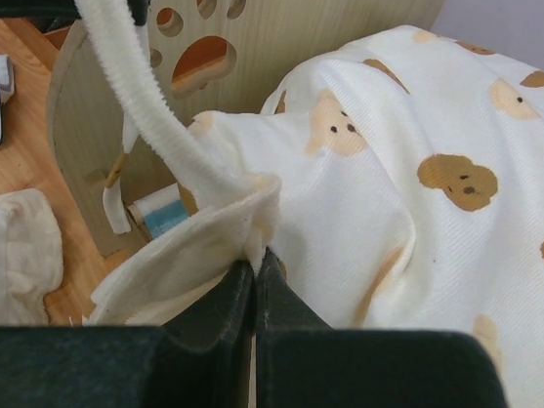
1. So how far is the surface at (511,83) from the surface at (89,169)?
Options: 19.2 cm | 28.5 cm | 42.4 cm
28.5 cm
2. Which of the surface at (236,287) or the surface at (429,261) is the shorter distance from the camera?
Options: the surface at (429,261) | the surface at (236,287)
the surface at (236,287)
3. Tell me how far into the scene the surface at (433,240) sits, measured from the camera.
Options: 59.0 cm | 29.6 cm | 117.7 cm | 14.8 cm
14.8 cm
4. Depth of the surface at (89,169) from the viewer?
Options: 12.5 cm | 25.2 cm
25.2 cm
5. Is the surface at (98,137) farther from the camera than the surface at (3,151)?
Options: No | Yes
No
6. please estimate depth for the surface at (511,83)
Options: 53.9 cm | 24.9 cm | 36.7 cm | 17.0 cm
24.9 cm
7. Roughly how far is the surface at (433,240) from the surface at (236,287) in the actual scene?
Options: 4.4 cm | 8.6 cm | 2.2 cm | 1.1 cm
8.6 cm
